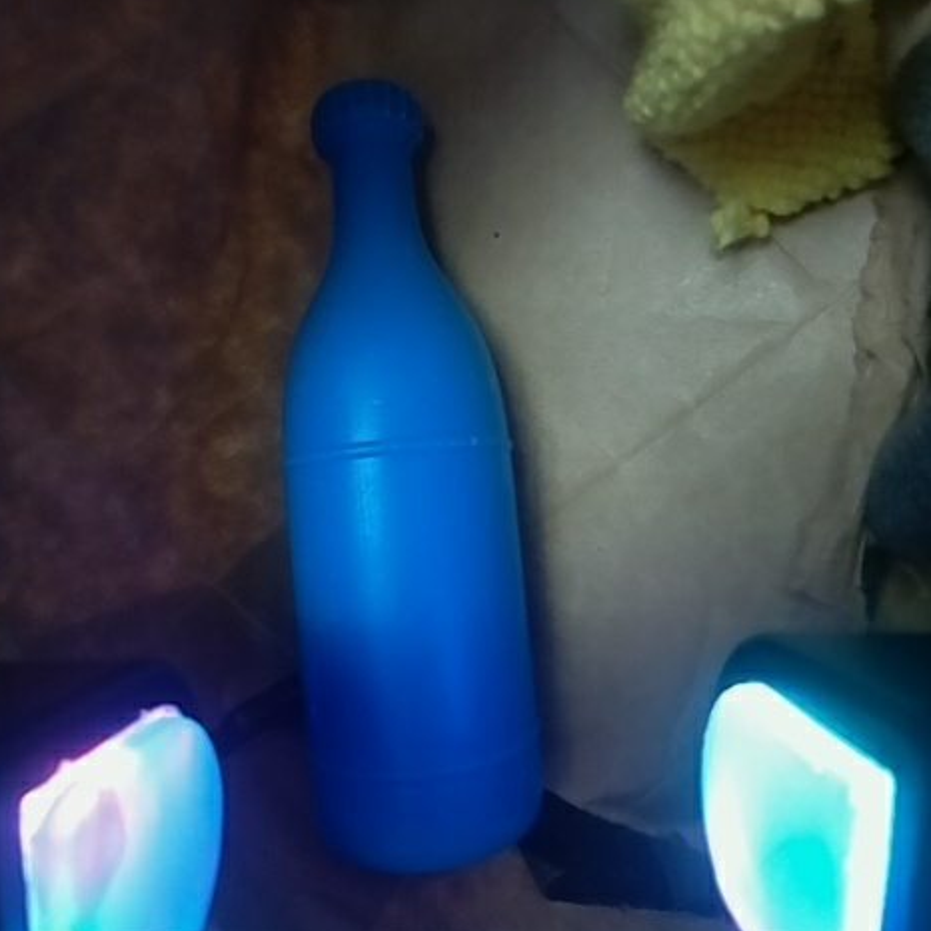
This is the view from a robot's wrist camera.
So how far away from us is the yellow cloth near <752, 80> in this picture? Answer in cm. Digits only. 6.7
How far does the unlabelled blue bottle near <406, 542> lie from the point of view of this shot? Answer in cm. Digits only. 8.7
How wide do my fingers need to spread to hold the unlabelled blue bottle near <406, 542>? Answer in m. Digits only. 0.032
